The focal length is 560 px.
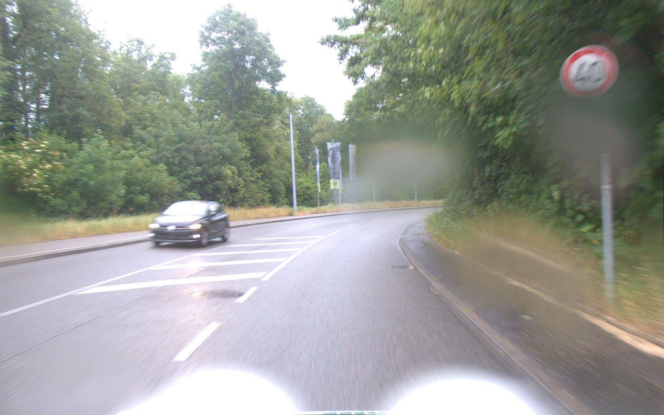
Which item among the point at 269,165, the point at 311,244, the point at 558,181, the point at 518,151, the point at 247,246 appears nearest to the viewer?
the point at 558,181

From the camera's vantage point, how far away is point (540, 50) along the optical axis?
320 inches

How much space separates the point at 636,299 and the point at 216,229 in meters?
14.8

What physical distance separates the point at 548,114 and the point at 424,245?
9193 mm

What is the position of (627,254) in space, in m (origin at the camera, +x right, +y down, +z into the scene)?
(4.07, 0.67, 7.84)

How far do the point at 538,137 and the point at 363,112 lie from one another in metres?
13.5

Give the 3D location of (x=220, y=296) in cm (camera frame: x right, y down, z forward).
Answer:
(-187, 140, 891)

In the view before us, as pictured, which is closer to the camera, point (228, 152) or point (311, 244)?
point (311, 244)

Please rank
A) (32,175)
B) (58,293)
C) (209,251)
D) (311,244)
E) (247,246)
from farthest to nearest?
1. (32,175)
2. (311,244)
3. (247,246)
4. (209,251)
5. (58,293)

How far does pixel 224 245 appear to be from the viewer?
18905mm

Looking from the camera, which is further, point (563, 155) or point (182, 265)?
point (182, 265)

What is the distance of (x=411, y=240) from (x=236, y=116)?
3398 centimetres

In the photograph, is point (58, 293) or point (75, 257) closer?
point (58, 293)

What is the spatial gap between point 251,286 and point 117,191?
22986 mm

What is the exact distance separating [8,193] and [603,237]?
2809 cm

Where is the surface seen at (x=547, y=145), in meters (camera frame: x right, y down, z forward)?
(4.09, -1.08, 10.86)

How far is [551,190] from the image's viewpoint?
36.3ft

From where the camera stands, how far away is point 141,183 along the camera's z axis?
112ft

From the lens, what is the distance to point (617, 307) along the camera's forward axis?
21.1 feet

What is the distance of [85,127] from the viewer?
35.1 metres

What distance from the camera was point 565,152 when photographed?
1027 centimetres

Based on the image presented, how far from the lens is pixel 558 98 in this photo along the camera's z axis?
970 centimetres

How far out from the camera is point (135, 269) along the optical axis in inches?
474
